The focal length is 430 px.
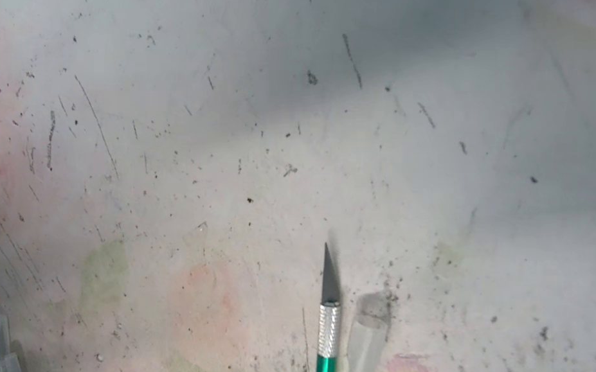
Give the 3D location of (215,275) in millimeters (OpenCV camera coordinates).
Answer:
(-38, 39, 193)

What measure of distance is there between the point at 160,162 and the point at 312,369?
110 mm

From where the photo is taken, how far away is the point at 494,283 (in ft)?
0.53

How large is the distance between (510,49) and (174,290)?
15.5cm

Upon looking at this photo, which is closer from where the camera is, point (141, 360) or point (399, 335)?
point (399, 335)

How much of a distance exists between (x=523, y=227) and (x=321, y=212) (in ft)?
0.22

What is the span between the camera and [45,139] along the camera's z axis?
8.60 inches

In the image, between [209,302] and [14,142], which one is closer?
[209,302]

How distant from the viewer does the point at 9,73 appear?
22.3 centimetres

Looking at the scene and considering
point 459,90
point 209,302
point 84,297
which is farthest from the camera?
point 84,297

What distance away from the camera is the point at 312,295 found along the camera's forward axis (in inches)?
7.09

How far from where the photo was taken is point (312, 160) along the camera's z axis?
7.01 inches

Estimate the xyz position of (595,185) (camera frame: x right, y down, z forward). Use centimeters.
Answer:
(8.7, 0.2, 15.3)

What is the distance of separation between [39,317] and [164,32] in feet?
0.55

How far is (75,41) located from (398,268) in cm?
17.9

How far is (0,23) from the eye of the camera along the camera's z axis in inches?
8.76

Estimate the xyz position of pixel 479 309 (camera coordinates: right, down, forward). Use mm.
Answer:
(62, 42, 163)

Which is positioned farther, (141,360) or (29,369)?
(29,369)

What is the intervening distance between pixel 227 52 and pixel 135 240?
0.09m

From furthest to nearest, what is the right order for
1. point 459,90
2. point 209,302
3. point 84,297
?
point 84,297, point 209,302, point 459,90

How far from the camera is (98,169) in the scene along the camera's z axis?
0.686 feet

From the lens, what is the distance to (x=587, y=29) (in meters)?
0.15

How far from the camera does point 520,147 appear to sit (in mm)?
159
